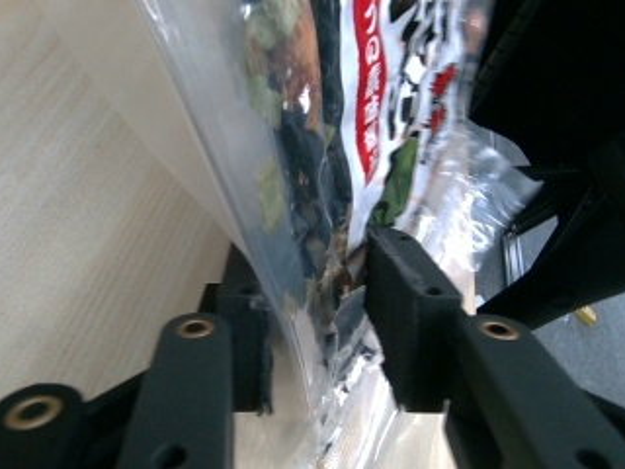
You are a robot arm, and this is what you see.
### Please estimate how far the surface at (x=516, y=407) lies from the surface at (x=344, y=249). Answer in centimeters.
5.7 cm

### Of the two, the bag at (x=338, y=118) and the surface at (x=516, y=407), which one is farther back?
the bag at (x=338, y=118)

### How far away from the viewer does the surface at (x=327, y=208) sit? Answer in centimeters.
9.6 cm

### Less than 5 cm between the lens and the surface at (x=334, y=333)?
no

